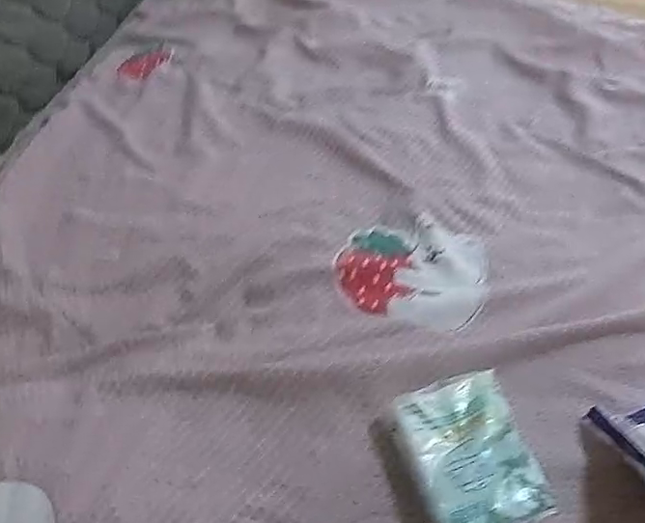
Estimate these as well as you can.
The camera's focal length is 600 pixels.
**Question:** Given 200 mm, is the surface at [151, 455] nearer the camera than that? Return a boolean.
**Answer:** False

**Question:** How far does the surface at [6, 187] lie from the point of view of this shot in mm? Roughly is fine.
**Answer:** 376 mm.

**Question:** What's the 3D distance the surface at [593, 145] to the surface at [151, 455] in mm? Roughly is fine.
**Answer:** 399 mm.

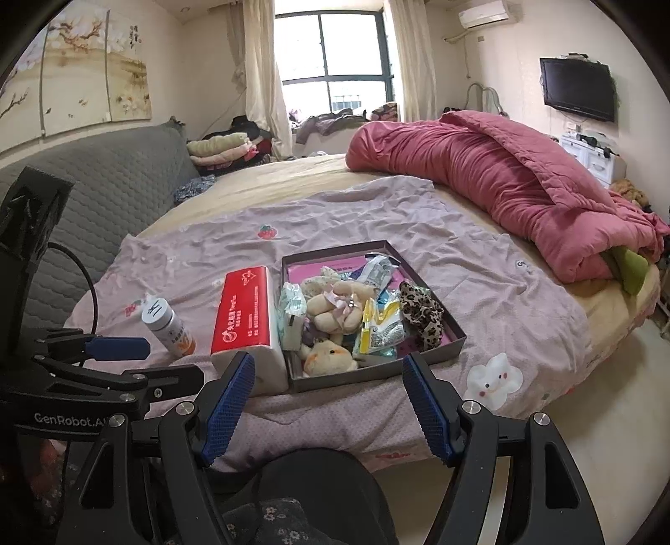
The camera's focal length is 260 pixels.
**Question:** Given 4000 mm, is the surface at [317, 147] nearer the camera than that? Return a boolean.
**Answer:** True

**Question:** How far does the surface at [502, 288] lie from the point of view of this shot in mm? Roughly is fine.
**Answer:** 388 mm.

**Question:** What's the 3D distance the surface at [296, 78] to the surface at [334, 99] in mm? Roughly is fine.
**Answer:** 642 mm.

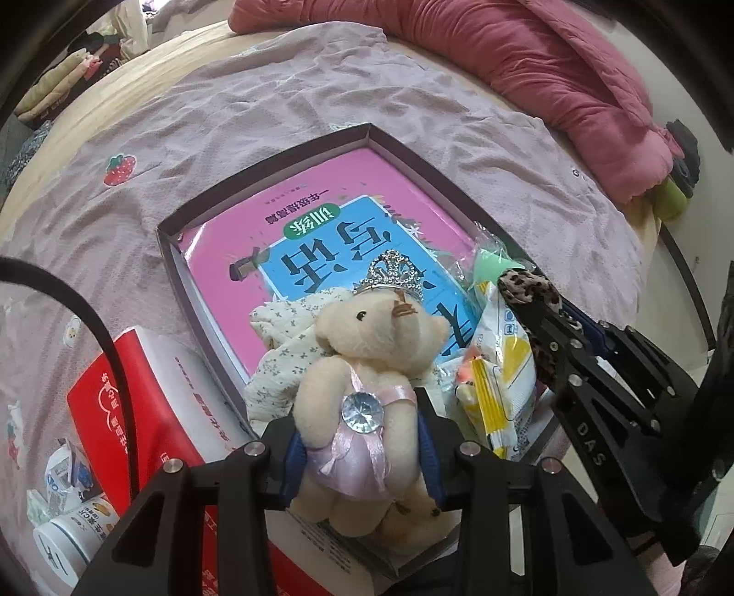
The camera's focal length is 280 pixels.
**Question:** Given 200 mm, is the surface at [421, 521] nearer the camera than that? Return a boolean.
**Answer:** True

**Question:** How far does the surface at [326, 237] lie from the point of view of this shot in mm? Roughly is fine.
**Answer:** 213 mm.

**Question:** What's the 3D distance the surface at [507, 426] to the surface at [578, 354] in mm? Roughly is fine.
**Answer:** 50 mm.

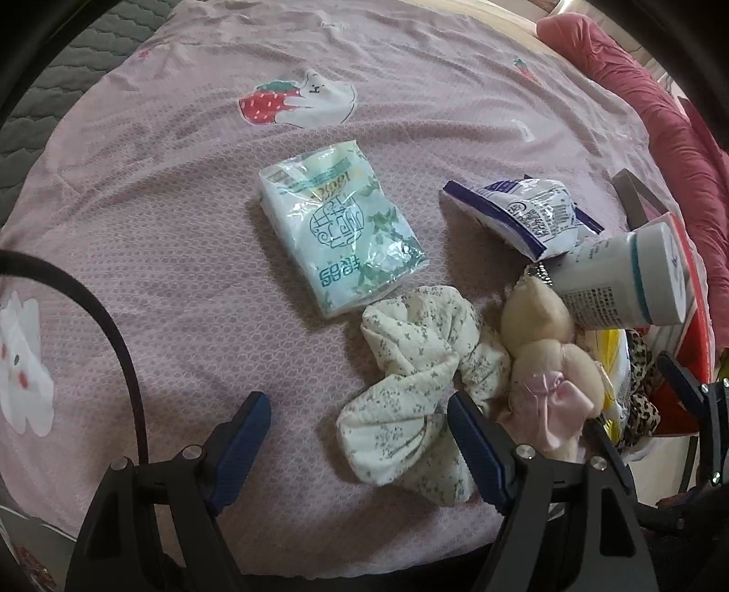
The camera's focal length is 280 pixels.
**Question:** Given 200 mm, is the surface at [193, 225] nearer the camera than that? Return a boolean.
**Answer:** True

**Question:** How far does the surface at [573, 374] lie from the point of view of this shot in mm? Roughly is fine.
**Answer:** 92 mm.

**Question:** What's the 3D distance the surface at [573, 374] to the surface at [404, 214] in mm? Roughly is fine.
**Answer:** 117 mm.

